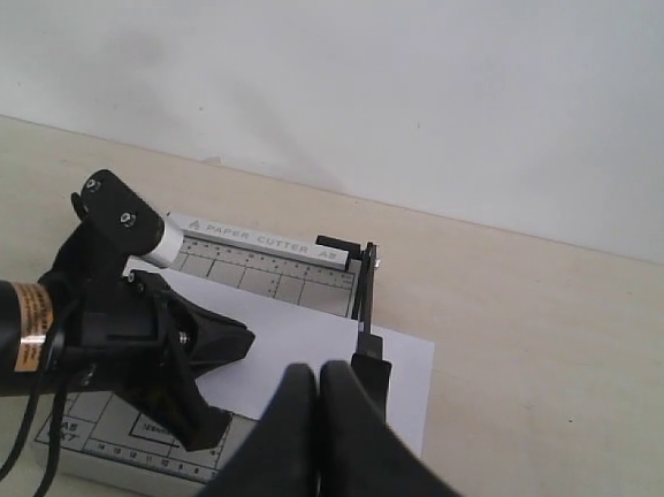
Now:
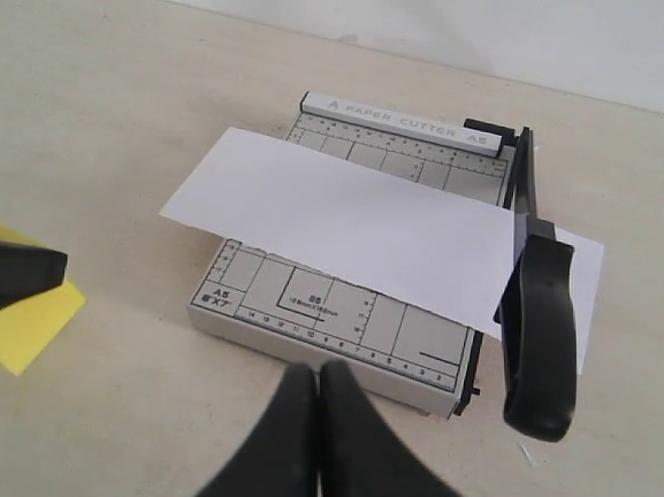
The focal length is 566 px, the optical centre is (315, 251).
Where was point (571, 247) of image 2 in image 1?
[389, 364]
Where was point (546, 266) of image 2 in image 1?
[369, 381]
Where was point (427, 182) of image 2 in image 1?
[283, 296]
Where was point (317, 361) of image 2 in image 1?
[172, 491]
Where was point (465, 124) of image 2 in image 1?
[317, 241]
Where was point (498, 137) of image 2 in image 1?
[346, 253]
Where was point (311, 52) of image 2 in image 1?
[176, 172]
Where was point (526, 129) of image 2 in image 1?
[370, 244]
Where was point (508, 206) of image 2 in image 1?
[355, 316]
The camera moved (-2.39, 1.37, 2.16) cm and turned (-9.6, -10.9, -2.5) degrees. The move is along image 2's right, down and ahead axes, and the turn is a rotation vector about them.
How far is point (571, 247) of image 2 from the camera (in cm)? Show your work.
In image 1: (389, 364)
Lens distortion: small
Corrected for the turn = (389, 364) rotated by (9.6, 10.9, 2.5) degrees = (497, 276)
Disparity in x = 497 − 571 = -74 px
Pixels from centre = 497 − 315 = 182 px
Depth = (focal length × move right − pixels from centre × move ahead) ÷ disparity = (566 × (-2.39) − 182 × 2.16) ÷ (-74) = (-1352.74 − 393.12) ÷ (-74) = -1745.86 ÷ (-74) = 23.6 cm
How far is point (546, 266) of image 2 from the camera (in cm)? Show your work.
In image 1: (369, 381)
Lens distortion: small
Corrected for the turn = (369, 381) rotated by (9.6, 10.9, 2.5) degrees = (475, 291)
Disparity in x = 475 − 546 = -71 px
Pixels from centre = 475 − 315 = 160 px
Depth = (focal length × move right − pixels from centre × move ahead) ÷ disparity = (566 × (-2.39) − 160 × 2.16) ÷ (-71) = (-1352.74 − 345.6) ÷ (-71) = -1698.34 ÷ (-71) = 23.9 cm
